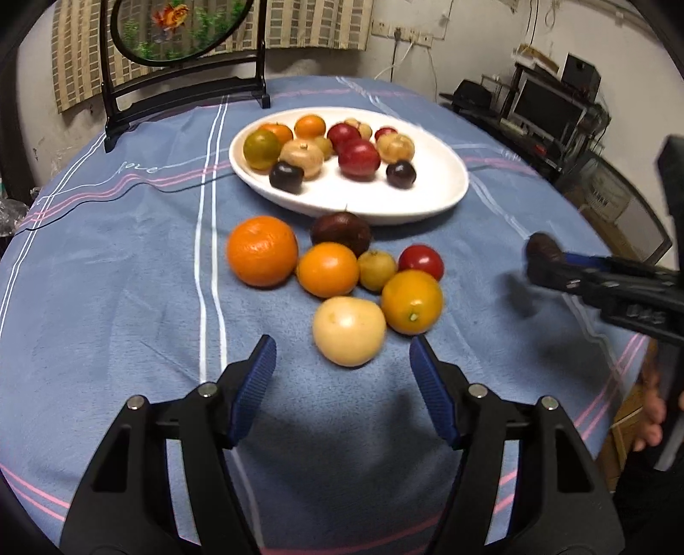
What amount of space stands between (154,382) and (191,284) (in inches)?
2.84

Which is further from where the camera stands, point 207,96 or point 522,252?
point 207,96

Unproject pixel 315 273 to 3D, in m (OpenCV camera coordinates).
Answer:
(-0.015, 0.001, 0.153)

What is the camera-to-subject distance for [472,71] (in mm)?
1033

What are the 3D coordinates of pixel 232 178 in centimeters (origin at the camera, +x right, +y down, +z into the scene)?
(-11.3, -9.6, 24.4)

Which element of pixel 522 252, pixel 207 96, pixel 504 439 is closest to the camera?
pixel 504 439

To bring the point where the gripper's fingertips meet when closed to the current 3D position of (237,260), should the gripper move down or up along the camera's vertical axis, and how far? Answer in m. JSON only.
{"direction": "up", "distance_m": 0.041}

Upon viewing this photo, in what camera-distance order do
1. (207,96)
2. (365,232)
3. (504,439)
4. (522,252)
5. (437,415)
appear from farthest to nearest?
(207,96) > (522,252) > (365,232) > (437,415) > (504,439)

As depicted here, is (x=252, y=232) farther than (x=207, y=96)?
No

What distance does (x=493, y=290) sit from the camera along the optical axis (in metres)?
0.19

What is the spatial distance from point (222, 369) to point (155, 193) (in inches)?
7.60

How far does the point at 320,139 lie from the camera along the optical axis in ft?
0.86

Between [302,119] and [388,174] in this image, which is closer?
[388,174]

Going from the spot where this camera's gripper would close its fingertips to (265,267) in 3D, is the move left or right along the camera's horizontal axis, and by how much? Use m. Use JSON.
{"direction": "left", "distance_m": 0.044}

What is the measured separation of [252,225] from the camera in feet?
0.50

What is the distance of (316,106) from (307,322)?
430 millimetres

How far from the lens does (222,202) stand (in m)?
0.22

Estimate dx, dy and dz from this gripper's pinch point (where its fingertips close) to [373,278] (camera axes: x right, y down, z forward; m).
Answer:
(0.021, -0.030, 0.034)

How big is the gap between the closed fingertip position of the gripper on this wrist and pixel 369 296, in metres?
0.05

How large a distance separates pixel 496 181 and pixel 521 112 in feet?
4.49

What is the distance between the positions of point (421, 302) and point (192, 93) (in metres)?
0.58

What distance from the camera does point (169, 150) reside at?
28.7cm

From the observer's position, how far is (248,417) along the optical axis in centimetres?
7.6

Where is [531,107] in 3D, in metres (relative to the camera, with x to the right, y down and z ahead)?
(1.070, -0.923, 0.964)

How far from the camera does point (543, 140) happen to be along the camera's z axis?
3.243 ft

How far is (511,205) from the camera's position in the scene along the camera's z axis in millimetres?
275

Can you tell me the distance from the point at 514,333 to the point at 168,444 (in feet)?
0.78
